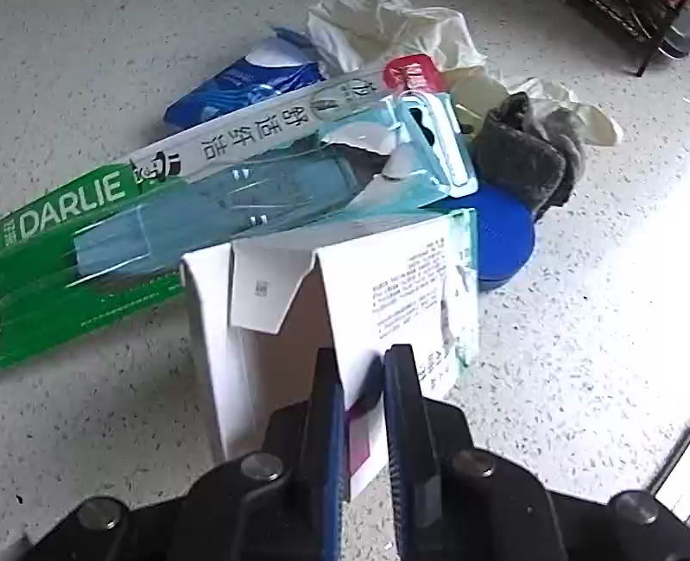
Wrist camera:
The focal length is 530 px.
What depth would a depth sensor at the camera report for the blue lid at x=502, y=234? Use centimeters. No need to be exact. 22
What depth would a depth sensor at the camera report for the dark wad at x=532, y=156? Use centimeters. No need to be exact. 21
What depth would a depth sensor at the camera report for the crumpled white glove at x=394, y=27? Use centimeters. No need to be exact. 23
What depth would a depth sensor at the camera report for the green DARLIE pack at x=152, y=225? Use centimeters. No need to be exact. 20
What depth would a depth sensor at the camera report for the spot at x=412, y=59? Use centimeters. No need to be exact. 22
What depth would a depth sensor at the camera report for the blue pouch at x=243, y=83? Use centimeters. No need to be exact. 23
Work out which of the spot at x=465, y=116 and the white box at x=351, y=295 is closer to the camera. white box at x=351, y=295
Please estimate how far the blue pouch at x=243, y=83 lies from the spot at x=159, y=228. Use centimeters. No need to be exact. 8
